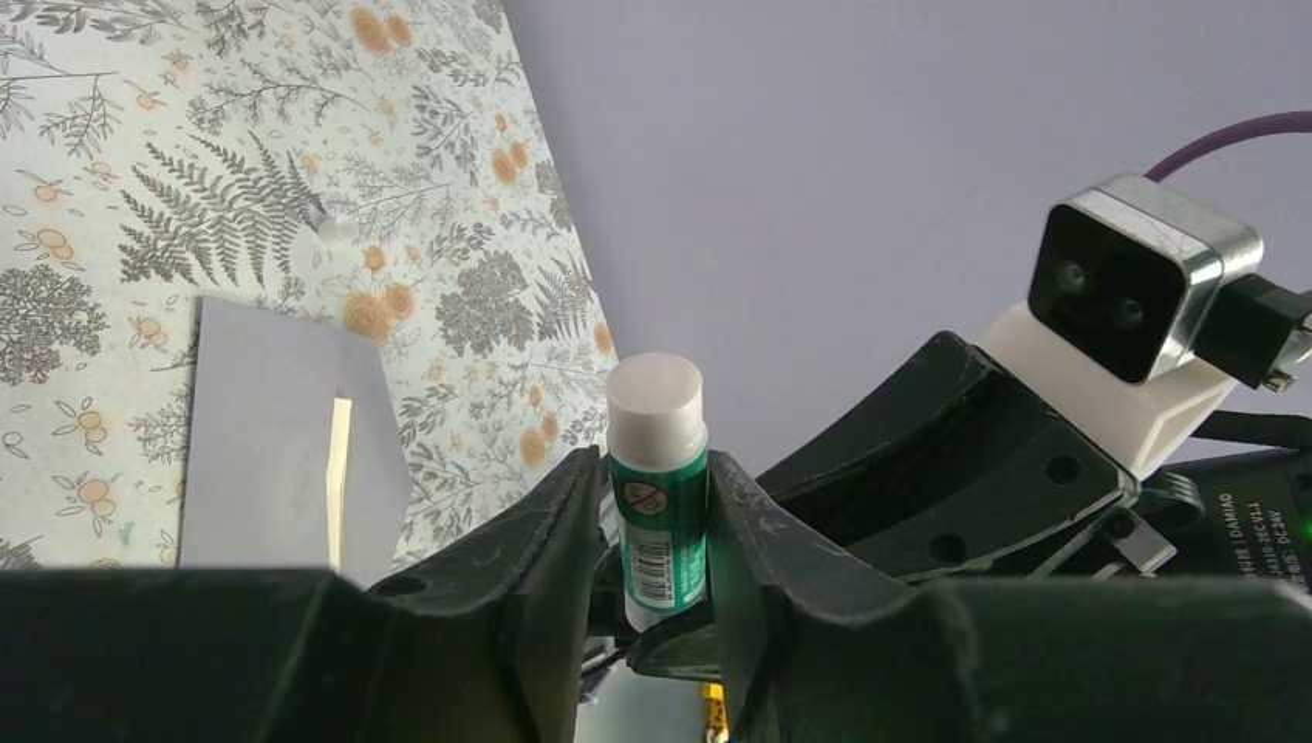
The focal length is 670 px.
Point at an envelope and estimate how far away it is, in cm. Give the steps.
Location: (280, 364)
Opposite edges: (190, 432), (403, 453)
Size in pixels = √((403 - 190)² + (453 - 432)²) = 214 px
Physical size ≈ 15.3 cm
Distance from the camera = focal length · physical size / size in pixels = 670 · 15.3 / 214 = 47.9 cm
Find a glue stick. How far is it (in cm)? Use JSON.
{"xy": [653, 386], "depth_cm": 12.1}
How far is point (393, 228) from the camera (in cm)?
55.7
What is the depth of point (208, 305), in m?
0.40
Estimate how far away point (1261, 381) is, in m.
0.16
